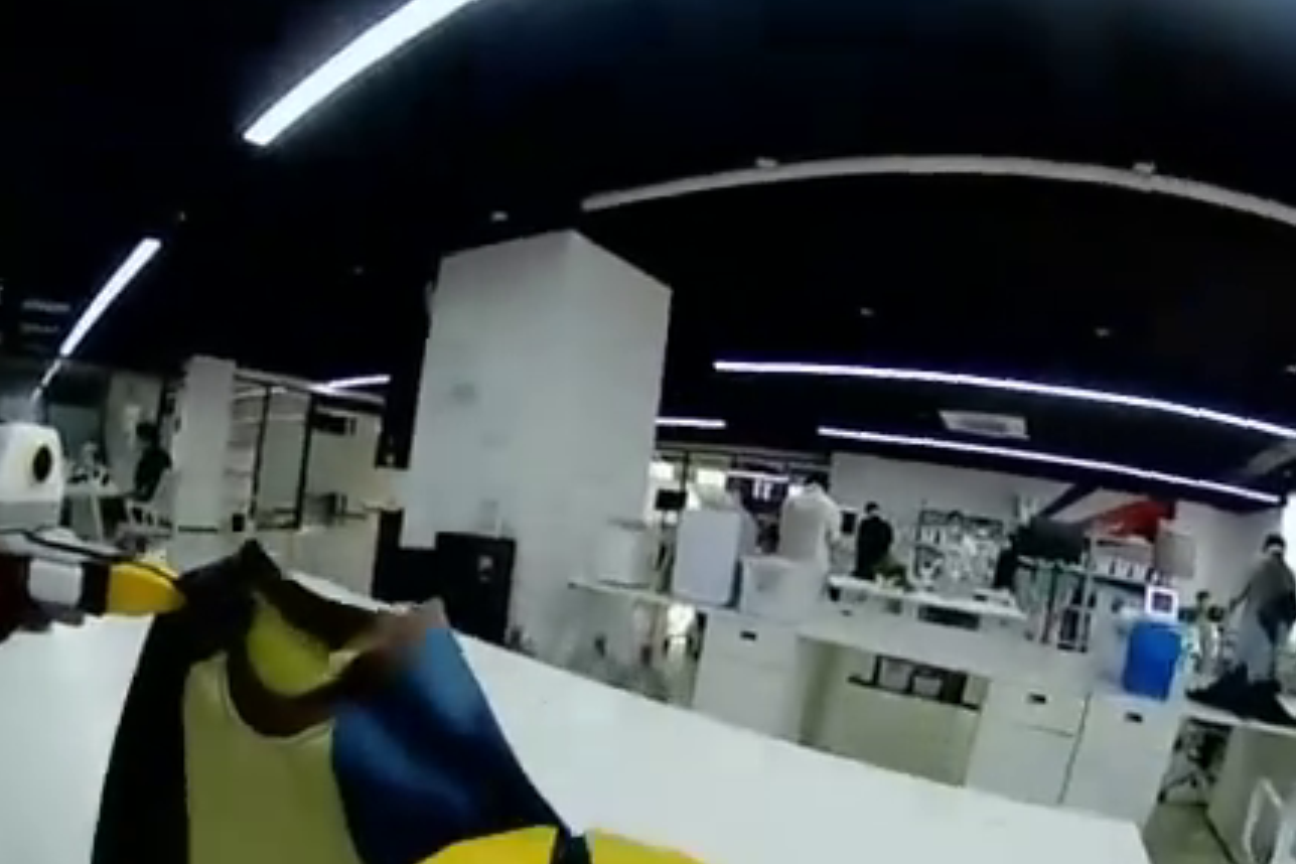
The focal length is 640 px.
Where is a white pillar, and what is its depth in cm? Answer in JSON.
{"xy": [533, 445], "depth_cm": 295.9}
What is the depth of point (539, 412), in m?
2.961
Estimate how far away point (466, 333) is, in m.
3.292
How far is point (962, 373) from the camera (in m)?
3.969
